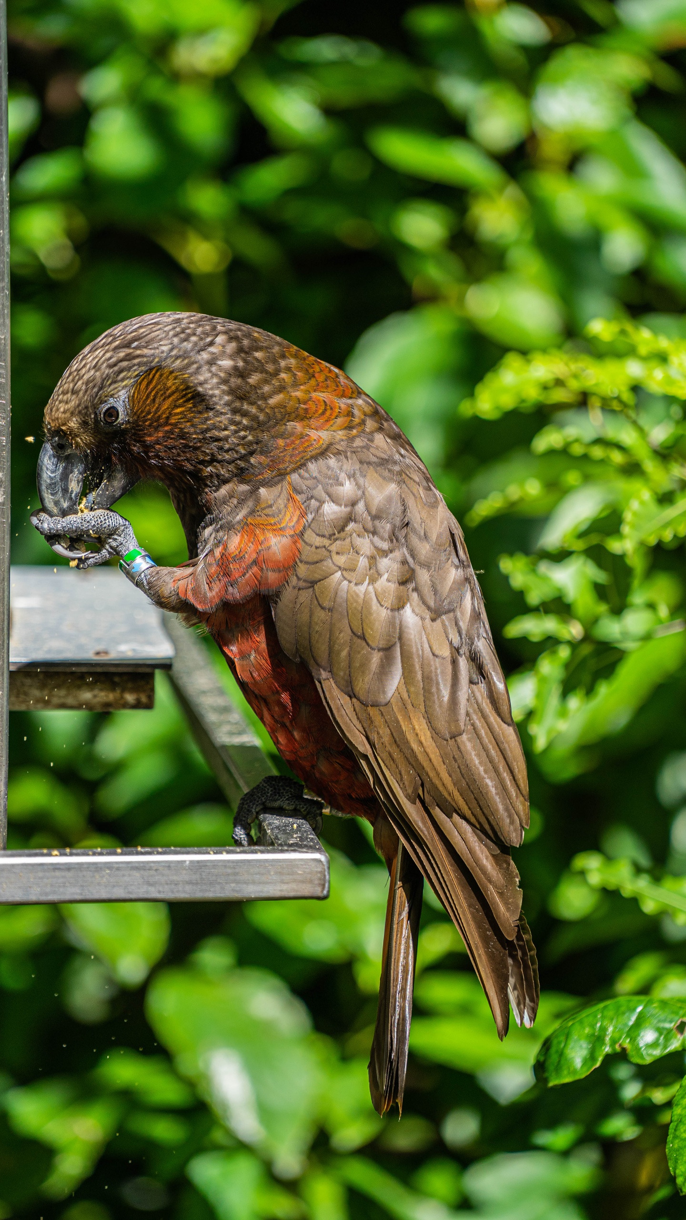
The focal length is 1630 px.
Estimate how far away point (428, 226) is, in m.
1.130
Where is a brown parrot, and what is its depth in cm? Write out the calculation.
Location: (319, 613)
Edges: (148, 320), (532, 1015)
Apparent size = sqrt((532 - 148)**2 + (1015 - 320)**2) = 794 px
Actual size ~ 38.0 cm
Distance from the camera = focal length * actual size / apparent size = 1630 * 38.0 / 794 = 78.0 cm
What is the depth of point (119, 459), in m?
0.818
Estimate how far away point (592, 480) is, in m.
0.998
